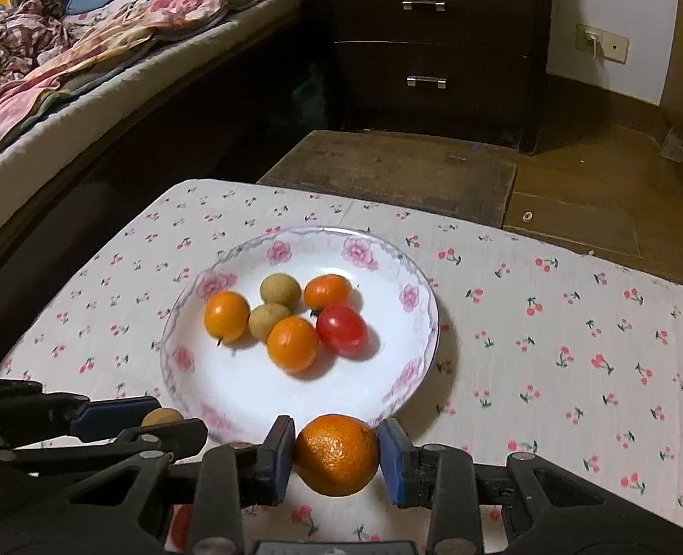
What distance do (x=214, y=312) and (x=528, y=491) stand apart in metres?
0.248

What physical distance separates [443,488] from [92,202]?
523mm

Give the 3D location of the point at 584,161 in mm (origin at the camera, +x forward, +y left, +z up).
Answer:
(941, -651, 335)

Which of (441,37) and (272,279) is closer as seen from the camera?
(272,279)

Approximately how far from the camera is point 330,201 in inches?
15.87

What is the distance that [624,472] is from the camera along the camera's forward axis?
0.629 ft

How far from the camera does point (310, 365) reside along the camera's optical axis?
274 mm

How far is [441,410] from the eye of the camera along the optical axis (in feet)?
0.806

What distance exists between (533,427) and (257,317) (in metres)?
0.199

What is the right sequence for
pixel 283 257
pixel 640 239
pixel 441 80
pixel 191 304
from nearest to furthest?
pixel 191 304 < pixel 283 257 < pixel 640 239 < pixel 441 80

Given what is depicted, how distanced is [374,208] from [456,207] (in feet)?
0.292

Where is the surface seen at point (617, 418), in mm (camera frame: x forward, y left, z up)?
(218, -187, -88)

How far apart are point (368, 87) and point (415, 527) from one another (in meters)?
1.006

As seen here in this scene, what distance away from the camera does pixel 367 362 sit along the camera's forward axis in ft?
0.883

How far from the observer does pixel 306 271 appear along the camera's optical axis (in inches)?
12.99

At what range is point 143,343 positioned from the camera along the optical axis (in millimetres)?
308

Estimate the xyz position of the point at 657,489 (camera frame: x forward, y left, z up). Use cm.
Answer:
(17.7, -20.4, -12.5)

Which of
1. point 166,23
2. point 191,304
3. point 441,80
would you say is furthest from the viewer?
point 441,80

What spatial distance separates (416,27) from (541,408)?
0.896m

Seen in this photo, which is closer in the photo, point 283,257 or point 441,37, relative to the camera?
point 283,257

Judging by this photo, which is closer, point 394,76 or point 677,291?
point 677,291

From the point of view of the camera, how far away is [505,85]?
849 millimetres

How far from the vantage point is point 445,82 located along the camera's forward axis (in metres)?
0.903
